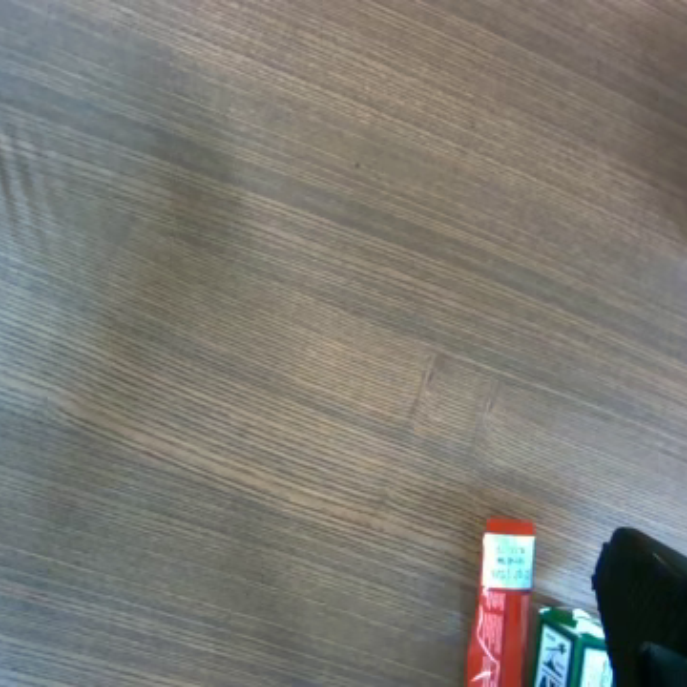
In the wrist view, the vertical jog that puts the tool tip in line with the small green-edged cardboard box at pixel (573, 661) is 17.5 cm down.
Depth aside, aligning with the red stick pack at pixel (506, 575) needs a move of 10.5 cm right and 16.3 cm down.
The approach-axis offset between the TCP and the small green-edged cardboard box at pixel (573, 661) is 11.3 cm.
To be level with the red stick pack at pixel (506, 575), the gripper must still advance 15.2 cm.
